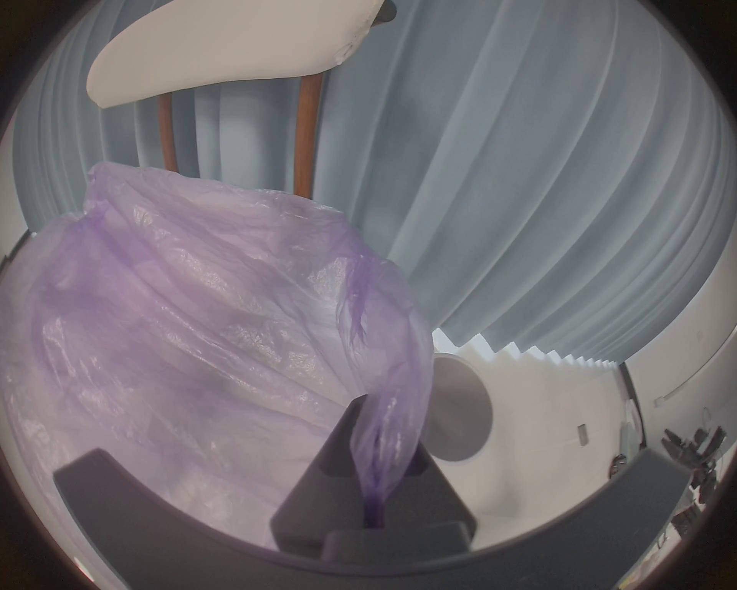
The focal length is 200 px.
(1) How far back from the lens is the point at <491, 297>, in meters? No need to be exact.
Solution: 0.50
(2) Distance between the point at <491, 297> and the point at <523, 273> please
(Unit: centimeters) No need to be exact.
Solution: 11
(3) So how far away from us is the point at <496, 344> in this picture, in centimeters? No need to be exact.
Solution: 67
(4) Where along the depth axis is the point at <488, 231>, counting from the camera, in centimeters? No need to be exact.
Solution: 34
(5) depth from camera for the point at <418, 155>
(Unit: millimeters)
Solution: 263
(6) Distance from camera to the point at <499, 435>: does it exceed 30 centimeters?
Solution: Yes
